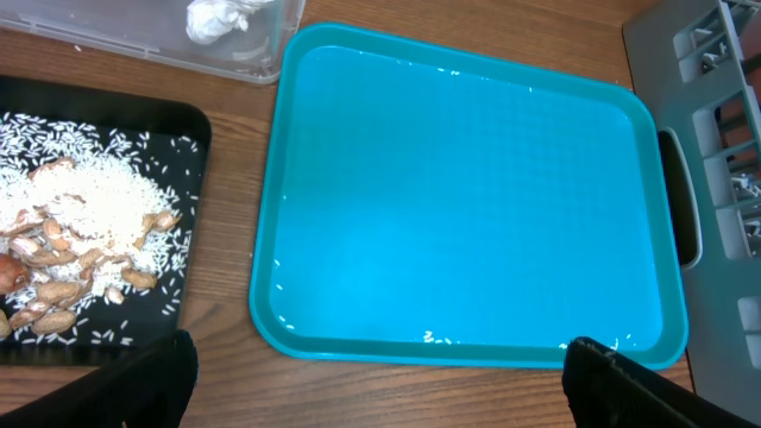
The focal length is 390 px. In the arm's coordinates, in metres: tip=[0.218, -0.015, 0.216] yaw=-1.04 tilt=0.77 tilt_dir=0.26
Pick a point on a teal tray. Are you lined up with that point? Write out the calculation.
Teal tray: pixel (466, 241)
Spot straight below the gripper: (309, 334)
Gap right in the image: about 0.139 m
Gap up in the image: about 0.082 m
Image right, in the arm's axes = (cos(yaw), sin(yaw)) = (cos(-1.04), sin(-1.04)) = (0.506, -0.862)
Image up, in the arm's axes = (-sin(yaw), cos(yaw)) = (0.862, 0.506)
Move = gap right * image right + gap up * image up = 0.139 * (0.506, -0.862) + 0.082 * (0.862, 0.506) = (0.141, -0.078) m
Goal = tip + move = (0.218, -0.015) + (0.141, -0.078) = (0.359, -0.093) m
Length of the move = sqrt(0.141^2 + (-0.078)^2) = 0.161 m
Lined up (within 0.02 m)? 0.161 >= 0.02, so no
